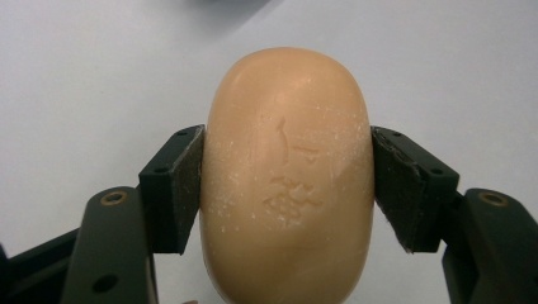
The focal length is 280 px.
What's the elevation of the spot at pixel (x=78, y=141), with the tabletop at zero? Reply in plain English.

Its height is 0 mm.

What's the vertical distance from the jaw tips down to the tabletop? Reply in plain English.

The tips are 83 mm up.

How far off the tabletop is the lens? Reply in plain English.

It's 185 mm up.

